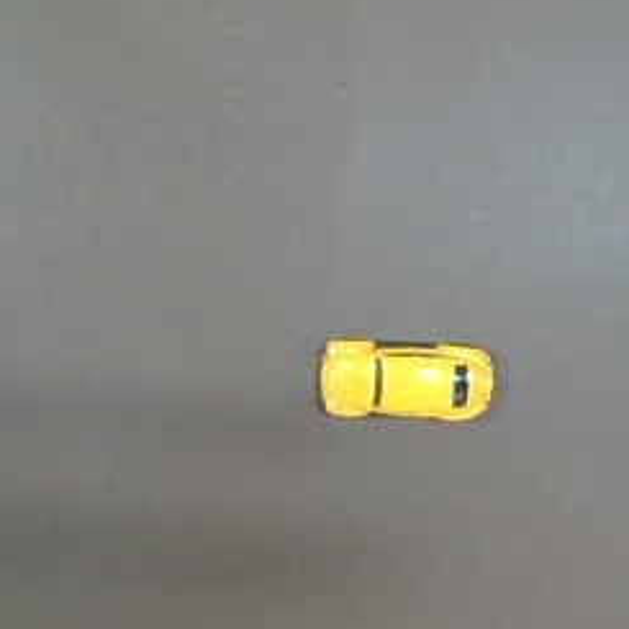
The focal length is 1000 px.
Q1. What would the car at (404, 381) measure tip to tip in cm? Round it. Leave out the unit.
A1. 10

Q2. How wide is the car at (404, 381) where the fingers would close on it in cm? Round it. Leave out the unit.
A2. 4

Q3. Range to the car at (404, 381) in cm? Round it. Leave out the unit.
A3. 59

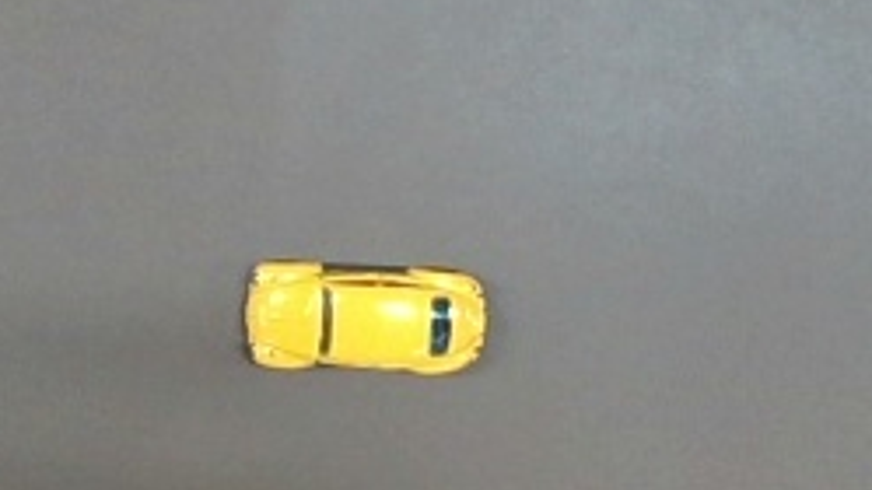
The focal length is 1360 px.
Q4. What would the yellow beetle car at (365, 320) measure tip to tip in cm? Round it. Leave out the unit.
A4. 11

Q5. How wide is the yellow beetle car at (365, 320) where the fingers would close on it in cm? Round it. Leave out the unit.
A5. 4

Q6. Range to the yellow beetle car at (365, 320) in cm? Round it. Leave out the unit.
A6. 58

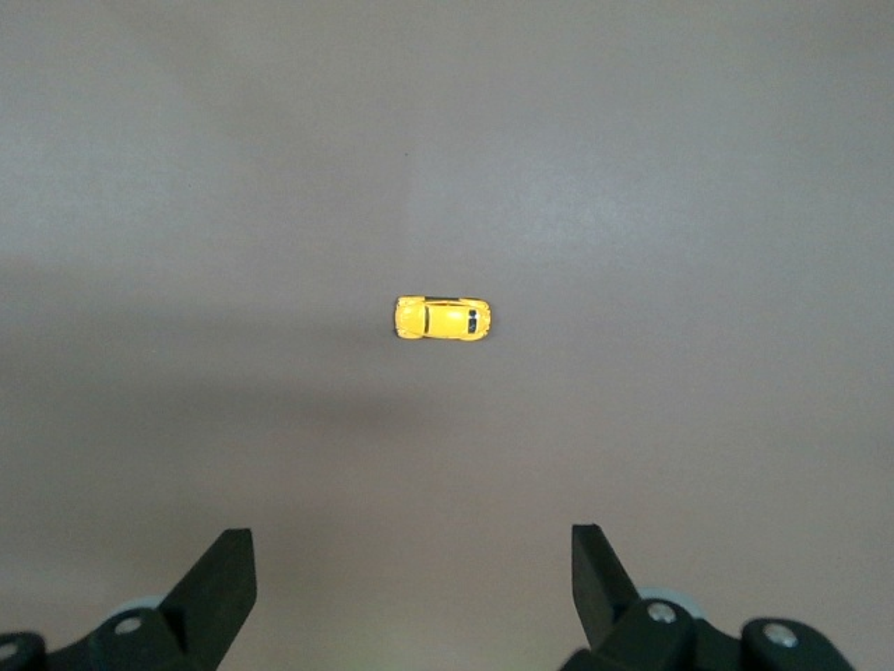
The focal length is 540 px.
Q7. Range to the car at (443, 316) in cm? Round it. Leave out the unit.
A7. 58

